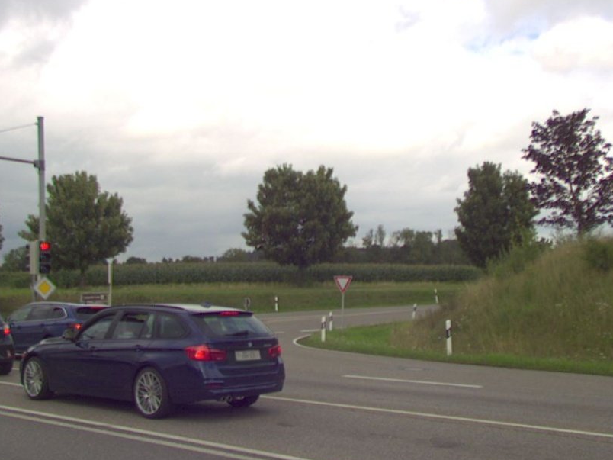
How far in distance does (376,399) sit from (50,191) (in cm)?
5462

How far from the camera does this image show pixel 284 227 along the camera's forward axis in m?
69.0

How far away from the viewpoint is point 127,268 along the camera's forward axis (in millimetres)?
75234

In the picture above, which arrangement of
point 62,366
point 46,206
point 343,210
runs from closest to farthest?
point 62,366 < point 46,206 < point 343,210

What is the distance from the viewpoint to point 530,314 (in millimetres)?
24459

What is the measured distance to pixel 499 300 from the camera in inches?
1076

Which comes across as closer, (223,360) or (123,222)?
(223,360)

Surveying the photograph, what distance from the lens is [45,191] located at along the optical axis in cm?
6151

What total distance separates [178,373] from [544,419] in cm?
464

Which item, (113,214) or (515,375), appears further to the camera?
(113,214)

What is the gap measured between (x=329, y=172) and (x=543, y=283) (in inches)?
1625

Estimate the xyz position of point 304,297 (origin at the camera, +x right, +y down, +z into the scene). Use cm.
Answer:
(-20, 511, 5837)

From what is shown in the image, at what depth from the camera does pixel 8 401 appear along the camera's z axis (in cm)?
1123

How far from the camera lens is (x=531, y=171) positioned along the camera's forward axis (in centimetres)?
3970

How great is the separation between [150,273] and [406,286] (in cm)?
2428

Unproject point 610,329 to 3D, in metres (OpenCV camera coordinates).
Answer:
(8.35, 2.70, 21.15)

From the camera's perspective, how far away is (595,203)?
38.6m

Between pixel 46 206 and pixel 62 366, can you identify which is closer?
pixel 62 366

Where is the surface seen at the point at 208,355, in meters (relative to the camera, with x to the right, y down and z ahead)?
(-1.20, 1.49, 9.14)

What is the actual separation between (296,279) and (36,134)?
4188 cm

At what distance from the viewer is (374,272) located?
259 ft

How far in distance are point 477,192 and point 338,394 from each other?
5809 centimetres

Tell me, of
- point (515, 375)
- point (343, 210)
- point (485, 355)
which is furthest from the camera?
point (343, 210)
